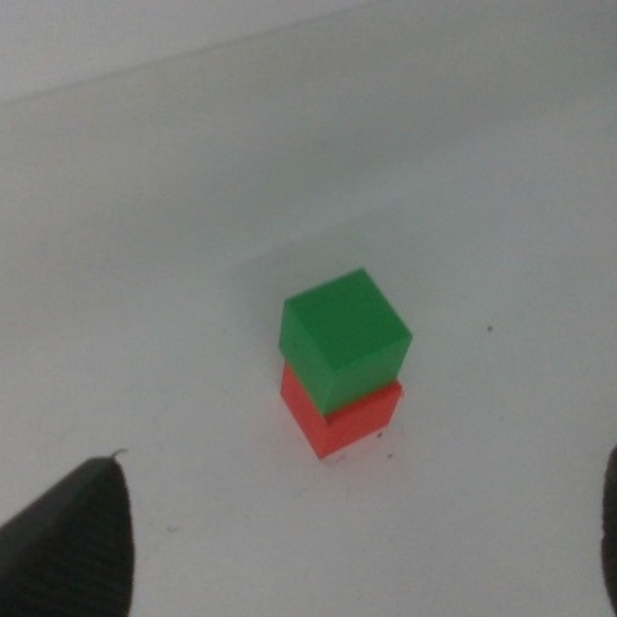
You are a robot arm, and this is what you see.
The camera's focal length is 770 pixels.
Does the TCP fall short of the green cube after 11 centimetres along its heading? (Y/N)
Answer:
Y
From the jaws, how far left or right is the green cube? Measure in centimeters.
Answer:
0.1 centimetres to the left
